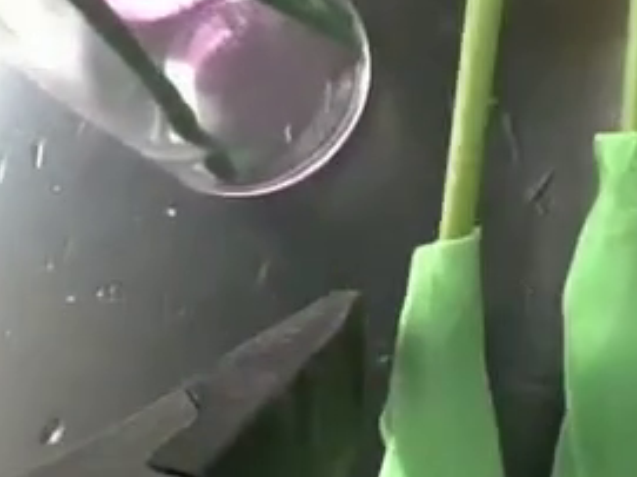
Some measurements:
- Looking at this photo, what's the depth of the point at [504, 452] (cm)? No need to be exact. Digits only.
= 16
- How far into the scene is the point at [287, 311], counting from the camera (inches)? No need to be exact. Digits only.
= 7
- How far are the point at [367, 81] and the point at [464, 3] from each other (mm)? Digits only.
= 31
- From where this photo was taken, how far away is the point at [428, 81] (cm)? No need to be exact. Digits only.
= 18
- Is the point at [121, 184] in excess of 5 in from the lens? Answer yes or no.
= Yes.
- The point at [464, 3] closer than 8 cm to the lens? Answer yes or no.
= No.
